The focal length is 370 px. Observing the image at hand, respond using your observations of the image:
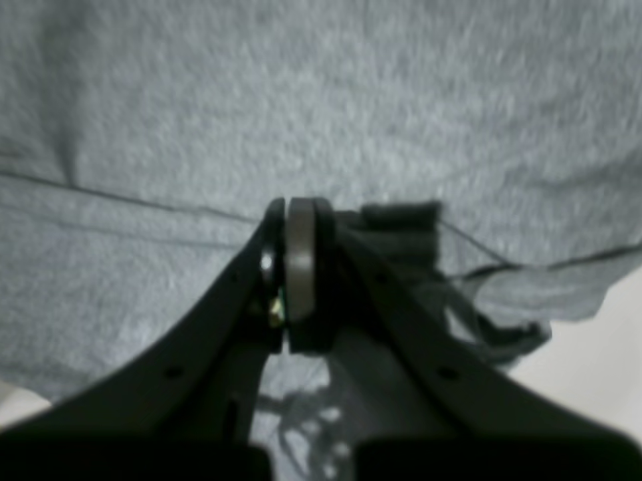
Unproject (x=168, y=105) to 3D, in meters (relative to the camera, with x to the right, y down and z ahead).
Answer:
(-0.079, -0.070, 0.186)

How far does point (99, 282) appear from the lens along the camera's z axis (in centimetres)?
20.4

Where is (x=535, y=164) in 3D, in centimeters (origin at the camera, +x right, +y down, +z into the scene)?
(10.5, -3.7, 18.4)

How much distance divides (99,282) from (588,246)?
0.262m

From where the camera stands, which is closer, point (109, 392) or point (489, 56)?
point (109, 392)

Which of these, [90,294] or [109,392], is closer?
[109,392]

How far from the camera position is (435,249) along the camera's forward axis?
0.177 m

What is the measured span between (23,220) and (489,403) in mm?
243

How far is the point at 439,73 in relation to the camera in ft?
0.594

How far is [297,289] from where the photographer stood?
0.304 feet

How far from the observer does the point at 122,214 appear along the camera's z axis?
197 millimetres

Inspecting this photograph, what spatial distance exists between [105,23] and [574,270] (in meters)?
0.268

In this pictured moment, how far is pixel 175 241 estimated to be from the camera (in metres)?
0.199

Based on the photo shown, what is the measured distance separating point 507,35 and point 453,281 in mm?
120

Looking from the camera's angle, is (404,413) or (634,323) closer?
(404,413)

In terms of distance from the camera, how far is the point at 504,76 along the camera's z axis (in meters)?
0.180

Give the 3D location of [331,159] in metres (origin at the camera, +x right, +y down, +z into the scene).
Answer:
(0.005, -0.041, 0.189)

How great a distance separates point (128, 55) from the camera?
18.2cm

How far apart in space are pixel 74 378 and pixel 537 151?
11.20 inches

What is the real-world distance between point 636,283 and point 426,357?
0.197 meters

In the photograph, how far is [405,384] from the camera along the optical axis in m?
0.063
